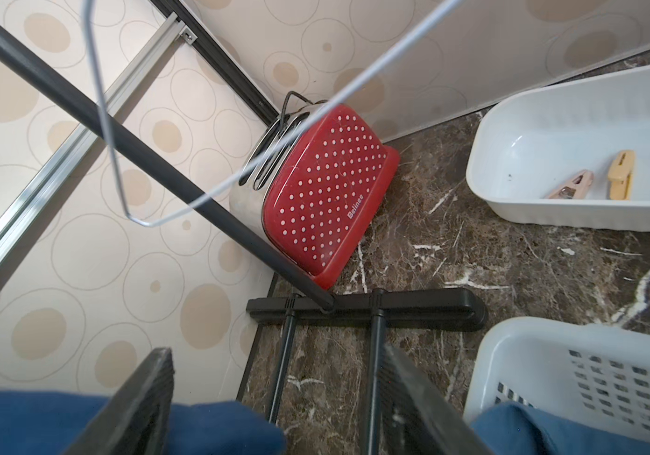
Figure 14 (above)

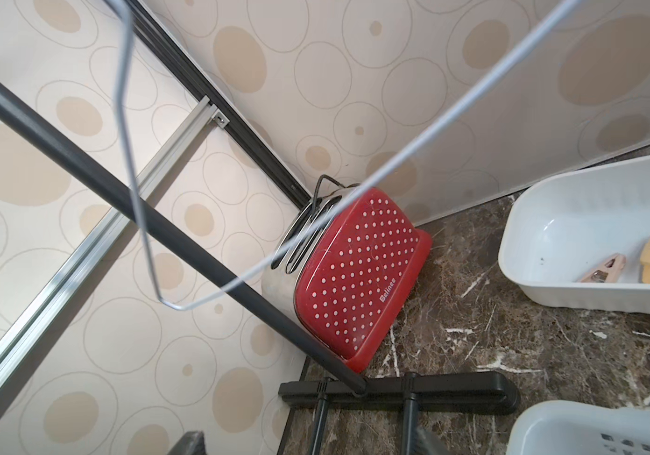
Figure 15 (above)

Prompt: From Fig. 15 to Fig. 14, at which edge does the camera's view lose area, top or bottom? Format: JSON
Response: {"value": "top"}

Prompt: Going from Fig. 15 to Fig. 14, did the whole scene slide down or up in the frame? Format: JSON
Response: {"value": "up"}

